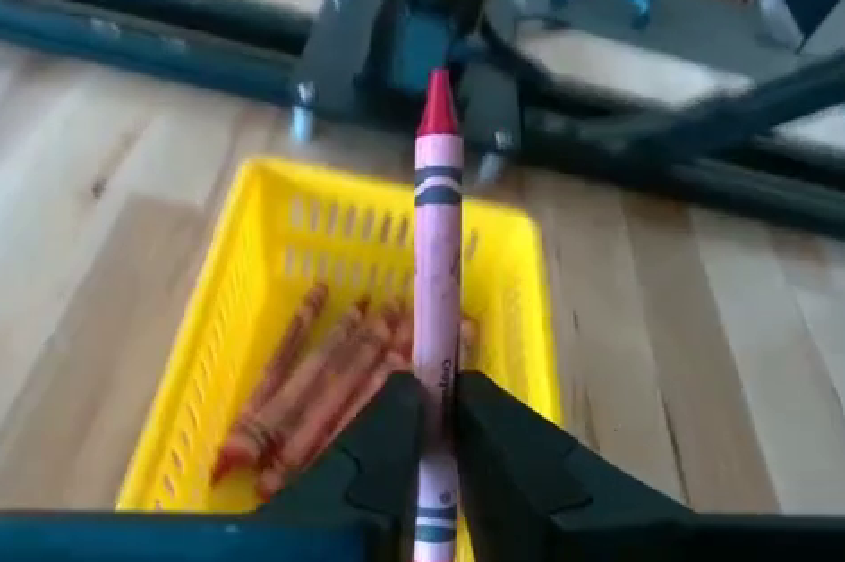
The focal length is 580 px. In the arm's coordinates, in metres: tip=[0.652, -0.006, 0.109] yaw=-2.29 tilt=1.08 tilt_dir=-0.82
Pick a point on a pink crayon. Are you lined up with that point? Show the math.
Pink crayon: at (439, 140)
Going straight down, the gripper lands at: (442, 400)
Error right in the picture ≈ -0.008 m
Error up in the picture ≈ 0.030 m
Picture right, in the arm's axes = (cos(yaw), sin(yaw)) = (cos(-2.29), sin(-2.29)) = (-0.659, -0.752)
Picture up, in the arm's axes = (-sin(yaw), cos(yaw)) = (0.752, -0.659)
Move = error right × picture right + error up × picture up = -0.008 × (-0.659, -0.752) + 0.030 × (0.752, -0.659) = (0.028, -0.014) m
New position = tip + move = (0.652, -0.006) + (0.028, -0.014) = (0.680, -0.020) m
Distance to move = √(0.028² + (-0.014)²) = 0.031 m
Lined up (within 0.02 m)? 0.031 ≥ 0.02, so no
